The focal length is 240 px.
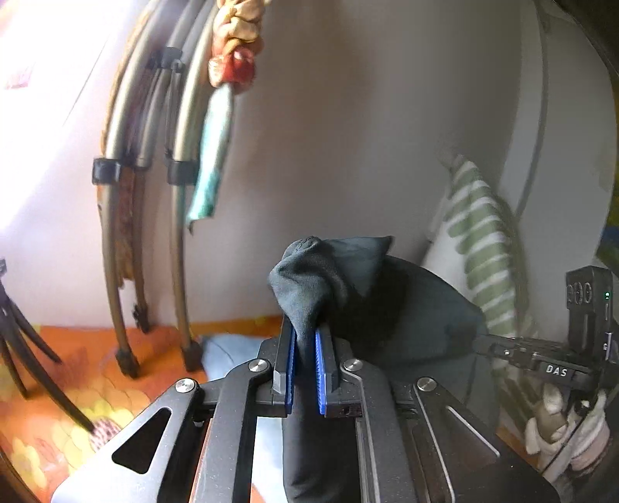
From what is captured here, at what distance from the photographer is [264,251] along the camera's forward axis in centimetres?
36.2

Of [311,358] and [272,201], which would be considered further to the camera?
[272,201]

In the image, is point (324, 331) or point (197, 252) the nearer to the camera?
point (324, 331)

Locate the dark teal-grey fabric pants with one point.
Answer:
(322,283)

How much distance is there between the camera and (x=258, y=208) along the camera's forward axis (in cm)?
32.6

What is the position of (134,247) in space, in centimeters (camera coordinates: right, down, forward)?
(-18.6, -1.0, 21.1)

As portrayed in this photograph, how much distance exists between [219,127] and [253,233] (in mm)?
203

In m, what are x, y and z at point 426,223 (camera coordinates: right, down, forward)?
(0.292, -0.081, 0.515)

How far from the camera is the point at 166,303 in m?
0.289

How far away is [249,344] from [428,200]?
470mm

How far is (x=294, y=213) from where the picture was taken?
353mm

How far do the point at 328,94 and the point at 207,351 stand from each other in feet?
1.236

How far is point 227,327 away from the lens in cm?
36.4

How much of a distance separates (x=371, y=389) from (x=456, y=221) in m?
0.501

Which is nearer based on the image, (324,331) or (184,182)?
(324,331)

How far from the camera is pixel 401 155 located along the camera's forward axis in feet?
1.264

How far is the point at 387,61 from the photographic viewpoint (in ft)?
0.883

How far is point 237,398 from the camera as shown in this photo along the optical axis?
0.200 ft
